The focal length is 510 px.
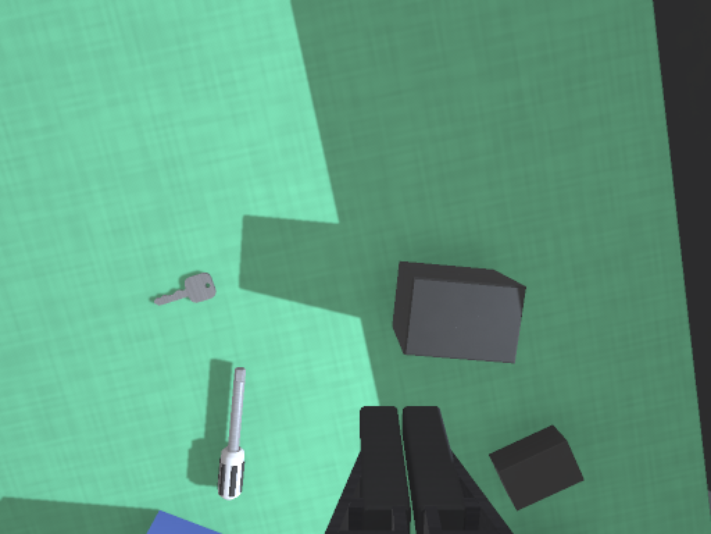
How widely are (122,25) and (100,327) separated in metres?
0.231

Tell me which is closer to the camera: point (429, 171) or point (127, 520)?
point (429, 171)

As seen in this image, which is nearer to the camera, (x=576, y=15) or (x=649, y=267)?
(x=576, y=15)

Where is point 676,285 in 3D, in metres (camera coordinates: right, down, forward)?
(0.267, 0.016, 0.425)

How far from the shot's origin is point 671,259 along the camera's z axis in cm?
42.1

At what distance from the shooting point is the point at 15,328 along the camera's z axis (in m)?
0.409

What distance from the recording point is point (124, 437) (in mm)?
427

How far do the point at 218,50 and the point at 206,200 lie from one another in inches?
4.42

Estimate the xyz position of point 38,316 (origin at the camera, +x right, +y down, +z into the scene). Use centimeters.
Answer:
(-25.3, 3.9, 40.8)

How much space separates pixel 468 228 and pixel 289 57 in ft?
0.627

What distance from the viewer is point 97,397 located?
42.0cm

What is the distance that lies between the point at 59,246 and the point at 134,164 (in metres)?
0.088

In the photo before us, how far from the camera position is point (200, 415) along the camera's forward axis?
16.78 inches

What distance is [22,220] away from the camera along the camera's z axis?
39.6cm

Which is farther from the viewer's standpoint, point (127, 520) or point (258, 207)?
point (127, 520)

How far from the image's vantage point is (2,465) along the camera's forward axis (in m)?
0.426

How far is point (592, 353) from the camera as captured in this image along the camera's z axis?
431 mm

